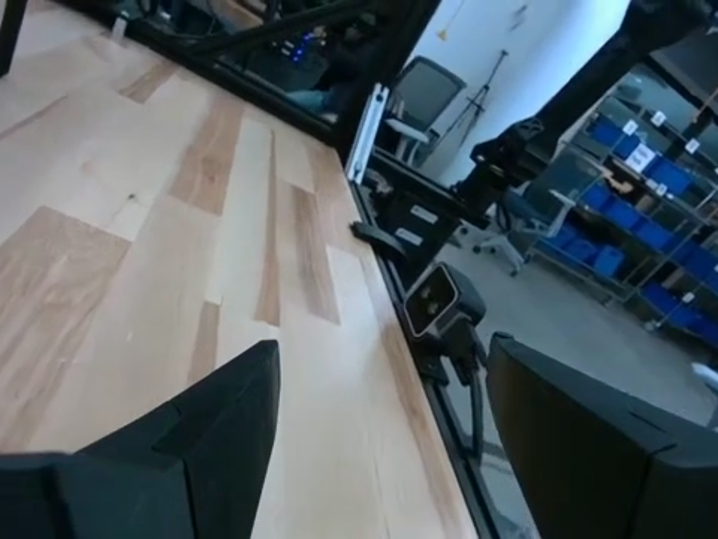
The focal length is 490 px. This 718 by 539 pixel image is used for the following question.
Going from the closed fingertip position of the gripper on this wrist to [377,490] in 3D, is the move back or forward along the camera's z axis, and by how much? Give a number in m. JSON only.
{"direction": "forward", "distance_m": 0.102}

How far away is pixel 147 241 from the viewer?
266 millimetres

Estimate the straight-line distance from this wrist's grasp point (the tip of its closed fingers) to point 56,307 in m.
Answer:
0.154

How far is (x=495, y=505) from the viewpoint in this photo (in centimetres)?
24.6

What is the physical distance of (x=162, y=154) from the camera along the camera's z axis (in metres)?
0.371

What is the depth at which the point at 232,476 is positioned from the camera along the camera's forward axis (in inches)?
2.87

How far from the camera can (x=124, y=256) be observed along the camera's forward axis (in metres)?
0.245

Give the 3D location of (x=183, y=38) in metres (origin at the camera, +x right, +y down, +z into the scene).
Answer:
(-0.229, -0.301, 0.618)

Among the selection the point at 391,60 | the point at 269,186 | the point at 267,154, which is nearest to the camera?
the point at 269,186

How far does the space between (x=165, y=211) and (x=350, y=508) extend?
210 millimetres

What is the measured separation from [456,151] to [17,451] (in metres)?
5.419

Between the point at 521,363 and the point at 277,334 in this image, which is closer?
the point at 521,363

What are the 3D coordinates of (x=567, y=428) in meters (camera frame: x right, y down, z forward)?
(0.032, 0.025, 0.076)

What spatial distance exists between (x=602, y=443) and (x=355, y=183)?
0.575 metres

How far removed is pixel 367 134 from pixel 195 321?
479 mm

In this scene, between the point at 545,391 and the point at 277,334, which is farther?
the point at 277,334

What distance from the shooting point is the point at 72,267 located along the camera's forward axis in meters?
0.217

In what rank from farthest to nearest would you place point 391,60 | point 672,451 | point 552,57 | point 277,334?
point 552,57 → point 391,60 → point 277,334 → point 672,451

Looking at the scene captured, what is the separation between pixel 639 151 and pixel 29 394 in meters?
5.360

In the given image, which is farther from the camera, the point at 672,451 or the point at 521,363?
the point at 521,363

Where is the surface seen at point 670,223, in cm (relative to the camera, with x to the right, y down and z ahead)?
(303.6, -44.5, 484.9)

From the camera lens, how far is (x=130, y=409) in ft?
0.570

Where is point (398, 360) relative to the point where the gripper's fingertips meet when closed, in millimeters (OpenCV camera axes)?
(20, 38, 205)

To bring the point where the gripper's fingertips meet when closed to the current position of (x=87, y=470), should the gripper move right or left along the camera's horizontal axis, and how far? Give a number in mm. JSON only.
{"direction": "left", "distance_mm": 27}

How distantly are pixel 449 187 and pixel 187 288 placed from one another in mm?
649

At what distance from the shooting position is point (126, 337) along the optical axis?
0.660 ft

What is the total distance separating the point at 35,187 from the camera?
249 mm
